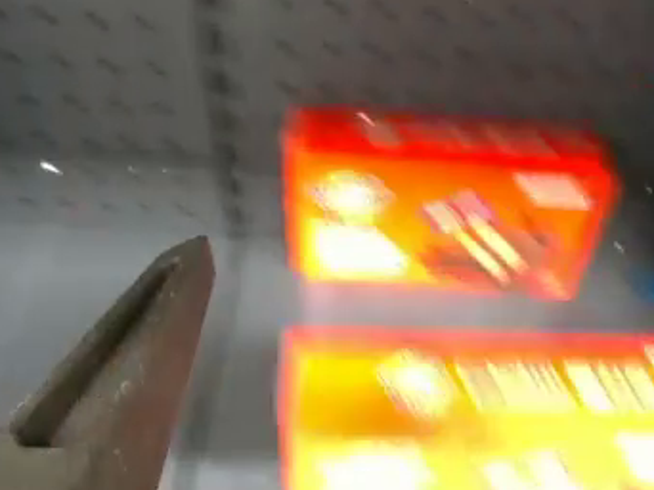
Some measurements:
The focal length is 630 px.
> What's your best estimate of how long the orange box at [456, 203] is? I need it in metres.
0.193 m.
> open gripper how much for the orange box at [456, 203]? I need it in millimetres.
109 mm.
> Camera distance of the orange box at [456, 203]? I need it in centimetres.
37.1 cm.
